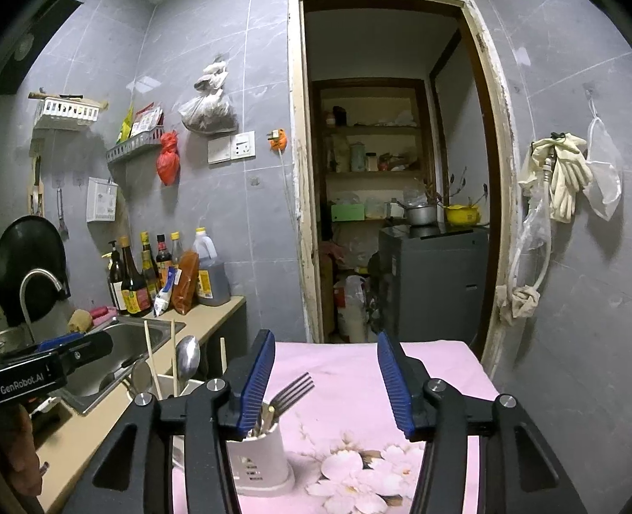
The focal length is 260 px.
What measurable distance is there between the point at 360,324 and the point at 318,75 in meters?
2.026

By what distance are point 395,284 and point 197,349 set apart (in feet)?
3.551

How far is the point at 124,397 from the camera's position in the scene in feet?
1.060

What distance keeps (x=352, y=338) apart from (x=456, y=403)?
183.4 cm

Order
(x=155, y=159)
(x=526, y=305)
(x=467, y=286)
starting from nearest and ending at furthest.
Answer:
(x=526, y=305) < (x=155, y=159) < (x=467, y=286)

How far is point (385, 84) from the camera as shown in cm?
168.4

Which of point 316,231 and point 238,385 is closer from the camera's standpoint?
point 238,385

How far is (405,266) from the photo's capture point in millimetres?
1106

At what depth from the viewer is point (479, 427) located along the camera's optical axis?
5.7cm

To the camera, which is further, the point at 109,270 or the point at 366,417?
the point at 109,270

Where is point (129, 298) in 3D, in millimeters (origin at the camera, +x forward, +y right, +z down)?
(662, -614, 125)

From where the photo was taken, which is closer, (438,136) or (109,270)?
(109,270)

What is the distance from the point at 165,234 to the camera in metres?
0.850

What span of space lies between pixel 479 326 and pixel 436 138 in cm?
146.7

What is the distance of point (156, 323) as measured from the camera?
2.109 ft

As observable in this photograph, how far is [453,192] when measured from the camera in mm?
1575

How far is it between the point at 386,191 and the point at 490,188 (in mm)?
1258

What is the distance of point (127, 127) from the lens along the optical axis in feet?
2.242

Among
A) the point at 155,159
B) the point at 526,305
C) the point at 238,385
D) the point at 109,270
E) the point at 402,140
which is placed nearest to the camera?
the point at 238,385

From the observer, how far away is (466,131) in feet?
3.914

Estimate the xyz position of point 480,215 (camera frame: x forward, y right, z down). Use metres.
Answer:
(1.162, 0.887, -0.237)

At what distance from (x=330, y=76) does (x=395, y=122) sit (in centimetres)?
66.4

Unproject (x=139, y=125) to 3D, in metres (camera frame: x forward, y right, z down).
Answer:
(0.671, -0.645, -0.487)
